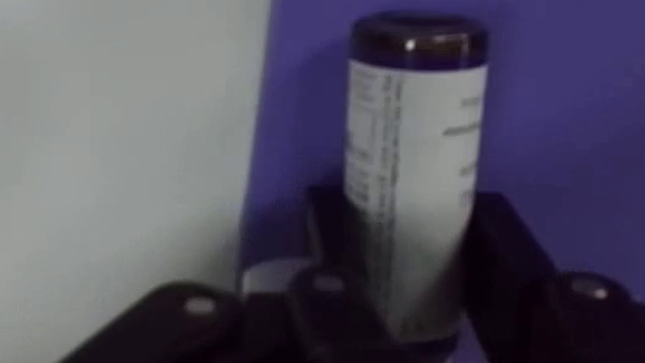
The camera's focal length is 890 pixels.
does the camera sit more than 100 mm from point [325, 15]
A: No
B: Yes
B

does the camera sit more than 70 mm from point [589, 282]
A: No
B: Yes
B

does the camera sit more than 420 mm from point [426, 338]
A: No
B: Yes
A

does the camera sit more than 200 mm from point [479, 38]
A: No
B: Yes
A

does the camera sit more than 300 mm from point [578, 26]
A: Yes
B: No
B

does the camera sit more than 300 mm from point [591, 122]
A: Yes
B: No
B

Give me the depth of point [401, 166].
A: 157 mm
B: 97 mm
A

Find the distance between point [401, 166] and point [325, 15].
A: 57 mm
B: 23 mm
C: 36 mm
C

